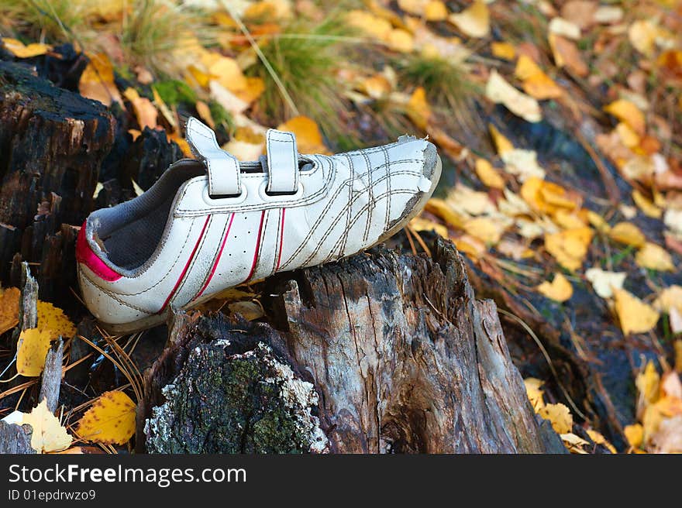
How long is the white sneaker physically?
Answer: About 26.2 cm
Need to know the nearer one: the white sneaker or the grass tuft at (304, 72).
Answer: The white sneaker
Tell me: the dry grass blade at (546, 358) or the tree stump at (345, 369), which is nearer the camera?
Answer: The tree stump
